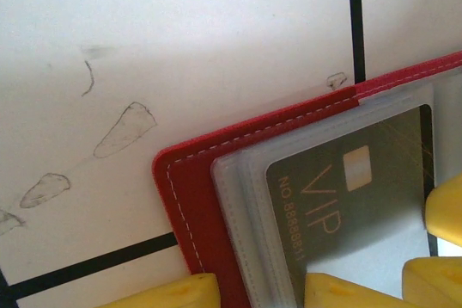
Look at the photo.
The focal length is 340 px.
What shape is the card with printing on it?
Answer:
It is a rectangle with rounded corners.
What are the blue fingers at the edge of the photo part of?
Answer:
The gripper, but they're yellow, not blue.
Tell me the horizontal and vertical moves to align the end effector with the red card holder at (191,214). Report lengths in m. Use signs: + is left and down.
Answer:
[0.017, -0.025]
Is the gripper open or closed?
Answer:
The gripper looks open, with its yellow fingers apart.
